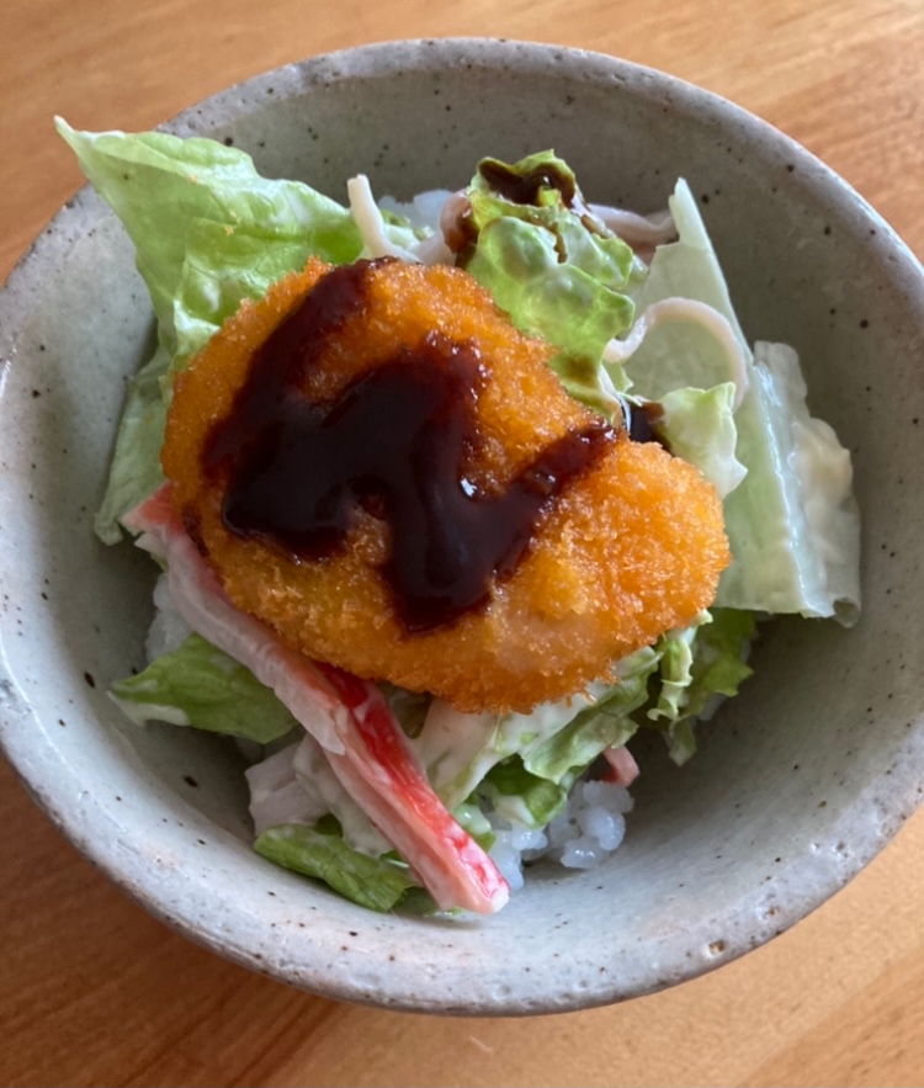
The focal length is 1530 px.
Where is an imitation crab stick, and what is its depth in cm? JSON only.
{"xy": [333, 721], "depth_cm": 21.2}
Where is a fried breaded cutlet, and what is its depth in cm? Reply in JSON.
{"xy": [428, 491], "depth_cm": 20.0}
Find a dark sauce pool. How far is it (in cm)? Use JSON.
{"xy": [385, 461], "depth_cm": 20.1}
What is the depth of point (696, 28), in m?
0.301
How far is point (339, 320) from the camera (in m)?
0.209
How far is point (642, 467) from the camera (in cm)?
21.0
